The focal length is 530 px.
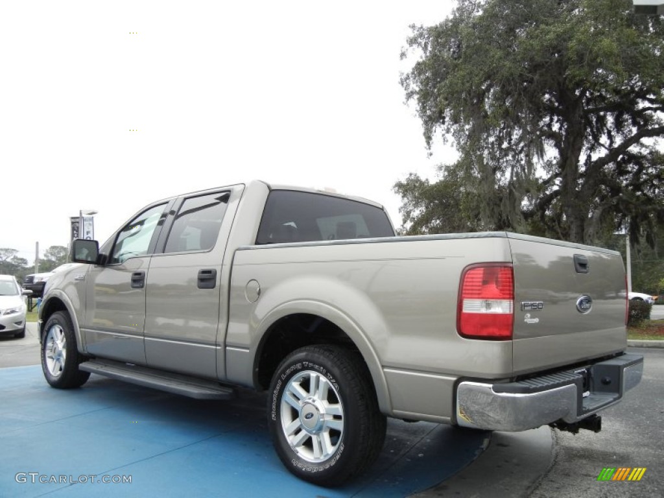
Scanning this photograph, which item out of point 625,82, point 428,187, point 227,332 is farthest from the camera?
point 428,187

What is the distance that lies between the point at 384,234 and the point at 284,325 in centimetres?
179

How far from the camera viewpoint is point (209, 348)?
3.87 meters

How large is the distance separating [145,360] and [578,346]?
3316 millimetres

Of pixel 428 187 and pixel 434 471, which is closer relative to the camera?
pixel 434 471

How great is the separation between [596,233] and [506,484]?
1585 centimetres

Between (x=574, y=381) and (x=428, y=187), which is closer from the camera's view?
(x=574, y=381)

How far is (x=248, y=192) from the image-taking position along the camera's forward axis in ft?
13.4

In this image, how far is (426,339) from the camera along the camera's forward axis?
274cm

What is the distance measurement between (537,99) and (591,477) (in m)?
14.2

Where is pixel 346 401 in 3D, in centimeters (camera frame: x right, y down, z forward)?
(8, 86, 299)

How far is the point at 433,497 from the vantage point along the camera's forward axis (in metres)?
3.09

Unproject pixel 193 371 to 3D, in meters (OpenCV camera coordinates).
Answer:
(-1.05, 0.92, 4.03)

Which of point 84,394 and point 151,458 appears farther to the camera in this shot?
point 84,394

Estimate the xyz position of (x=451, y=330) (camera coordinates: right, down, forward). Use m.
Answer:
(0.60, 0.41, 2.67)

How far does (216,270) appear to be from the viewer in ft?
12.8

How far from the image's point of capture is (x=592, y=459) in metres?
3.79

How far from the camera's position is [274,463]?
3609mm

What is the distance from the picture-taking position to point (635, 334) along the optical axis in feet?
43.2

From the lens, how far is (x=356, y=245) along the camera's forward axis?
10.2 feet

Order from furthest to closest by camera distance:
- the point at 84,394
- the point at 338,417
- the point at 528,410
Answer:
1. the point at 84,394
2. the point at 338,417
3. the point at 528,410

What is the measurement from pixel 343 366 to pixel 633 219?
64.2 ft

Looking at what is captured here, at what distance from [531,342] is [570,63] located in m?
13.3
